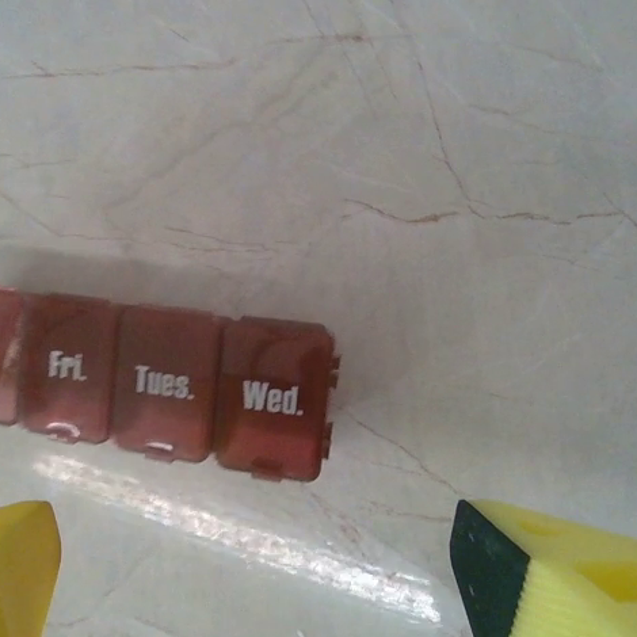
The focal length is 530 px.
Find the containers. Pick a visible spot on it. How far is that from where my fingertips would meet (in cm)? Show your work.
Where the fingertips would meet: pixel (255, 528), depth: about 9.3 cm
Containers: pixel (125, 381), depth: about 14.0 cm
Ahead = object depth - fingertip depth = 14.0 - 9.3 = 4.7 cm
Right of the fingertips: about -3.3 cm
Down from the fingertips: about -2.1 cm
Total distance = sqrt(ahead^2 + right^2 + down^2) = sqrt(4.7^2 + (-3.3)^2 + (-2.1)^2) = 6.1 cm
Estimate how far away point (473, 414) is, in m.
0.14
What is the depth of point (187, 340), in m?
0.14
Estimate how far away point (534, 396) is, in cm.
14.0
